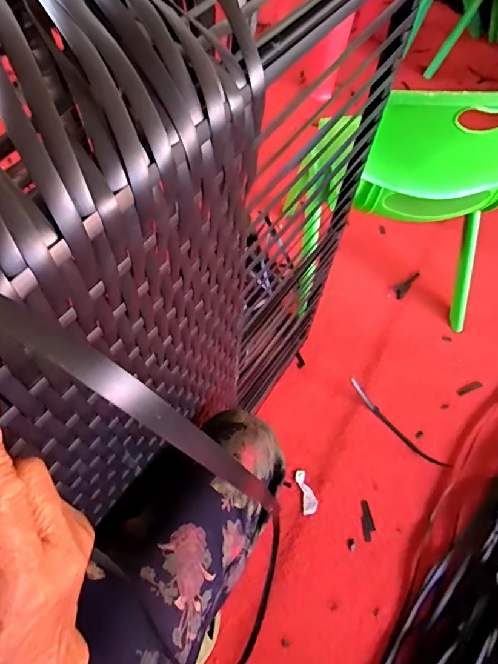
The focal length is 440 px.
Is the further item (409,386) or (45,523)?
(409,386)

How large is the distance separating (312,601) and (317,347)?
1.423ft

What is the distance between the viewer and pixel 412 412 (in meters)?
0.844

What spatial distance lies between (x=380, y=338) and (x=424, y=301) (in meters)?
0.159

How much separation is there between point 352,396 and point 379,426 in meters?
0.071

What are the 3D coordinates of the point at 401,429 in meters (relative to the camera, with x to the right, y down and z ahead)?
(0.281, 0.179, 0.825)

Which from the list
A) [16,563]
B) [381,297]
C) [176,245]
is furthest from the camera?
[381,297]

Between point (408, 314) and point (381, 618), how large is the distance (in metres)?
0.551

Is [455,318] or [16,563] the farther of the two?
[455,318]

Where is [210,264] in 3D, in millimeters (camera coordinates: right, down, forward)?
(-26, -46, 300)

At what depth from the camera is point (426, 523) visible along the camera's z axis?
2.434 ft

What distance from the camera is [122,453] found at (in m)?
0.358

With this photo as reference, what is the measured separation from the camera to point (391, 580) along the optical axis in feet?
2.289

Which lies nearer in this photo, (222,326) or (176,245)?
(176,245)

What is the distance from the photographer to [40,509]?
190 mm

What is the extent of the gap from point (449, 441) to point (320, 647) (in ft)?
1.314

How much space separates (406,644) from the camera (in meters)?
0.653

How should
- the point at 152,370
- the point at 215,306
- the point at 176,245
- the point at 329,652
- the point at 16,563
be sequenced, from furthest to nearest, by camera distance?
the point at 329,652
the point at 215,306
the point at 152,370
the point at 176,245
the point at 16,563

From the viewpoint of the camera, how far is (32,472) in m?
0.194

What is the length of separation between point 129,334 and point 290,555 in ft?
2.043

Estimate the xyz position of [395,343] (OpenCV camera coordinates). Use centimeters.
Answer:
(29.4, 2.2, 89.7)

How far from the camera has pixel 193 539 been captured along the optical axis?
39.0cm

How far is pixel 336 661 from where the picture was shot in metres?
0.665
